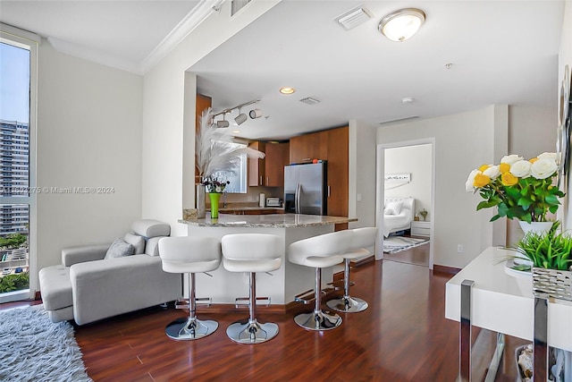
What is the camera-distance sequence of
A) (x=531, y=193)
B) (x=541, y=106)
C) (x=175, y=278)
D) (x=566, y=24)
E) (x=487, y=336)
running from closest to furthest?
(x=531, y=193) < (x=566, y=24) < (x=487, y=336) < (x=175, y=278) < (x=541, y=106)

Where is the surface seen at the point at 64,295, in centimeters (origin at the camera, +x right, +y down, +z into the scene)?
(-183, 86, 225)

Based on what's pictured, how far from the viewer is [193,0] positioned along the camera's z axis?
2.25m

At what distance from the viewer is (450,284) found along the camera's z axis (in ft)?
3.95

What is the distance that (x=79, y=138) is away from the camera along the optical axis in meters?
3.19

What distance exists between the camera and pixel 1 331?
2.20 metres

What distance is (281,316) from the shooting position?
103 inches

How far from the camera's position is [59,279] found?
245 centimetres

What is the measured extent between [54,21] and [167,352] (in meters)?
3.12

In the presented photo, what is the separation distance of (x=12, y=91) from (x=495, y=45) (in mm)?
4591

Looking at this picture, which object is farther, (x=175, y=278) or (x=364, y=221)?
(x=364, y=221)

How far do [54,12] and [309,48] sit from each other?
7.53 ft

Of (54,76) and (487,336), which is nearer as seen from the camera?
(487,336)

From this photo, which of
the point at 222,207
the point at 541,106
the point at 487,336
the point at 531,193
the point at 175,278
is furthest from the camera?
the point at 222,207

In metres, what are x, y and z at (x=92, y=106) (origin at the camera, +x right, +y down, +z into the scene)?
(-2.33, -1.01, 3.28)

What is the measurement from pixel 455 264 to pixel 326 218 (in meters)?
2.56

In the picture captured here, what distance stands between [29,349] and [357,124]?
461 centimetres

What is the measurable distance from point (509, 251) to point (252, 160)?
5.01 meters

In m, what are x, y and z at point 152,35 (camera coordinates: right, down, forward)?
(-1.35, -1.58, 2.76)

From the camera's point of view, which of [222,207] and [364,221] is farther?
[222,207]

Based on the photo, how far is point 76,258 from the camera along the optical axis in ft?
9.67

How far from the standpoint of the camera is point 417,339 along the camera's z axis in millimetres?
2242

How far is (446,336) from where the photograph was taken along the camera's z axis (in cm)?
228
